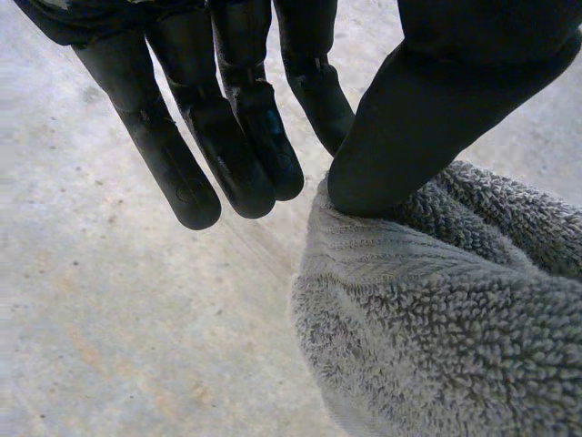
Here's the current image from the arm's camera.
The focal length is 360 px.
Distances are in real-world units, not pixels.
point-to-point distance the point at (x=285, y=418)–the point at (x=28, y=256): 56.7 cm
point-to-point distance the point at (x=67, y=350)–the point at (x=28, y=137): 45.2 cm
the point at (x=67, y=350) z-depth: 62.7 cm
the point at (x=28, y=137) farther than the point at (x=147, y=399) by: 13.4 cm
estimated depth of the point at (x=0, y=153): 73.3 cm
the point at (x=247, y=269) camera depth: 70.5 cm
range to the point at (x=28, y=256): 67.2 cm
